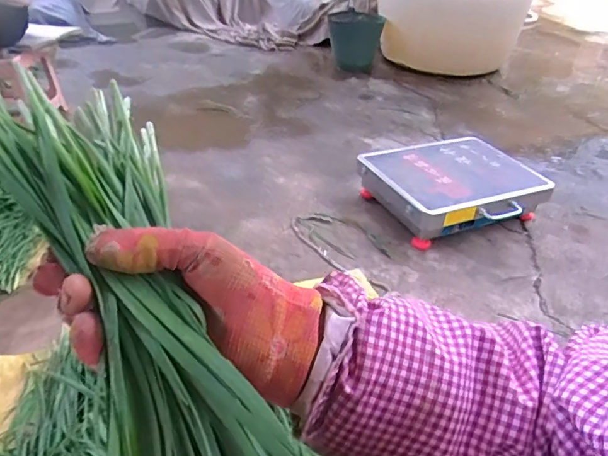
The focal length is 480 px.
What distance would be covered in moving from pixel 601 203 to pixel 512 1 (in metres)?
1.000

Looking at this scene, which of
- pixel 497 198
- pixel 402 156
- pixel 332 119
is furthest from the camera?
pixel 332 119

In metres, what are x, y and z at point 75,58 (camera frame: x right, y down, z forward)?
(-0.962, -0.716, 2.039)

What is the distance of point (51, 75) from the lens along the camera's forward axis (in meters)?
1.584

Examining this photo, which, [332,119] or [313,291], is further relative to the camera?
[332,119]

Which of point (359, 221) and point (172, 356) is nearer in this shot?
point (172, 356)

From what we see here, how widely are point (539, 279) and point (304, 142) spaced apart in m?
0.812

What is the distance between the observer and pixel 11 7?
1341mm

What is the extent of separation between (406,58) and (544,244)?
4.038 ft

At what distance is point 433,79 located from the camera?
6.762ft

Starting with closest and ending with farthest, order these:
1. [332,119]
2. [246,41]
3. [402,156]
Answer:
[402,156], [332,119], [246,41]

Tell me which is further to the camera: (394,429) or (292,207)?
(292,207)

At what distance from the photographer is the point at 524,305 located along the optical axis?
0.992 m

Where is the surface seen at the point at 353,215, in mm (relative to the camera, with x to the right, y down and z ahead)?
(123, -31, 1214)

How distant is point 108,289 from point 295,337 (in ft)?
0.325

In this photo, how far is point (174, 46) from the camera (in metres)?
2.155

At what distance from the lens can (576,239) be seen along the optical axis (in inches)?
47.75

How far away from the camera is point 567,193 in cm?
139.5

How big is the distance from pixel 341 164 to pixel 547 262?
2.045 feet

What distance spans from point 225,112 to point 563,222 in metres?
1.106

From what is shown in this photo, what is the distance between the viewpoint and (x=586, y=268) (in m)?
1.119

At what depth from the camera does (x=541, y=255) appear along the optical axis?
3.756ft

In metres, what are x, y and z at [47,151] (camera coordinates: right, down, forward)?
(-0.145, -0.043, 0.273)
